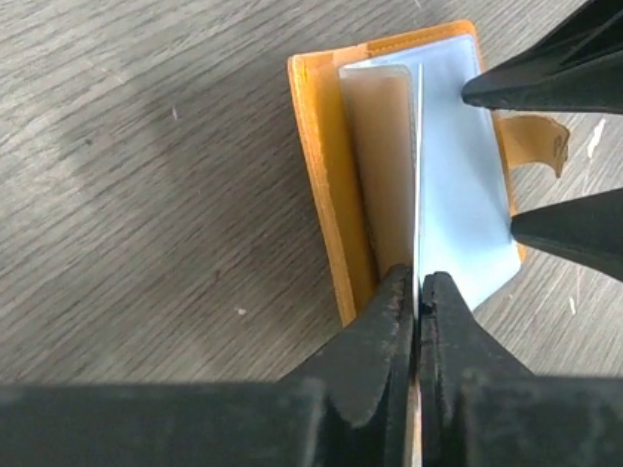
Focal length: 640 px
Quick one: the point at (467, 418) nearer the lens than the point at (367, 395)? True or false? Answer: true
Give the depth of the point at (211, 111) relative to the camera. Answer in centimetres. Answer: 17.8 cm
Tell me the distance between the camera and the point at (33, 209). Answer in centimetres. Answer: 15.1 cm
